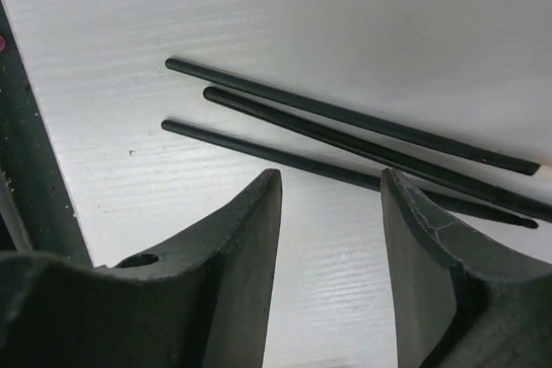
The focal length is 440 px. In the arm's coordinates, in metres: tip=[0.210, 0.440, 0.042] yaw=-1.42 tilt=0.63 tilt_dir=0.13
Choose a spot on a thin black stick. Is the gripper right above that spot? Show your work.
Thin black stick: pixel (383, 155)
Spot straight below the gripper: (329, 148)
Error right in the picture ≈ 0.022 m
Error up in the picture ≈ -0.002 m
Picture right, in the arm's axes = (cos(yaw), sin(yaw)) = (cos(-1.42), sin(-1.42)) = (0.150, -0.989)
Picture up, in the arm's axes = (-sin(yaw), cos(yaw)) = (0.989, 0.150)
Move = error right · picture right + error up · picture up = 0.022 · (0.150, -0.989) + (-0.002) · (0.989, 0.150) = (0.001, -0.022) m
Goal = tip + move = (0.210, 0.440) + (0.001, -0.022) = (0.211, 0.418) m
Length of the move = √(0.001² + (-0.022)²) = 0.022 m
Lined up (within 0.02 m)? 0.022 ≥ 0.02, so no
